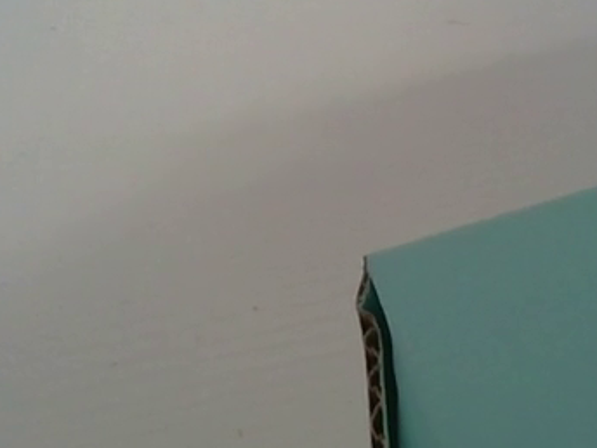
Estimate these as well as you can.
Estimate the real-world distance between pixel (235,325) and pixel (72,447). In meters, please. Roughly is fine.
0.04 metres.
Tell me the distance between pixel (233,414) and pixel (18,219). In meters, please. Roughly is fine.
0.07 metres.
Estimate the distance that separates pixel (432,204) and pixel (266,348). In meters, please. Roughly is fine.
0.05 metres.
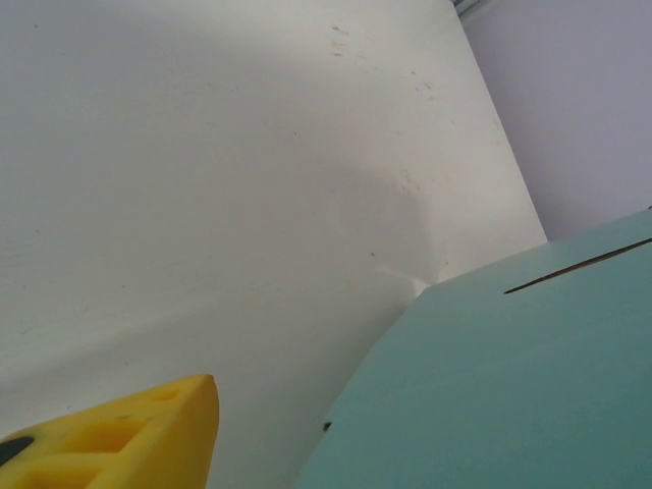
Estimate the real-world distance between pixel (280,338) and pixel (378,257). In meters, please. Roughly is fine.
0.10 metres.
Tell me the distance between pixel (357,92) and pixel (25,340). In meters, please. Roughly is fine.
0.27 metres.
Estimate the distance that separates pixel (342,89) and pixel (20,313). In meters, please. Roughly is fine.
0.25 metres.
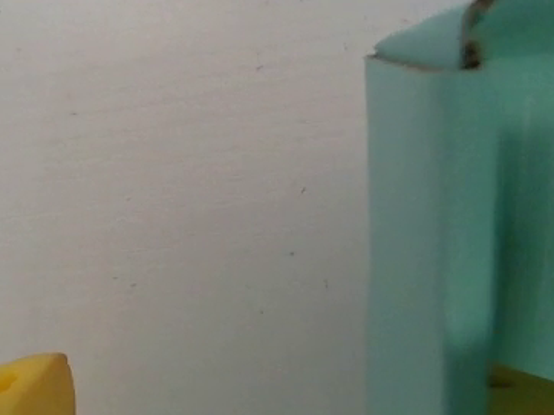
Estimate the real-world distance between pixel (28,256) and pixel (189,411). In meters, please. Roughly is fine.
0.04 metres.
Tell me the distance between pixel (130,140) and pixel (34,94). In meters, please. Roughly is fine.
0.02 metres.
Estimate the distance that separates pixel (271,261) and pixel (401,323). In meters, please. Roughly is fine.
0.03 metres.
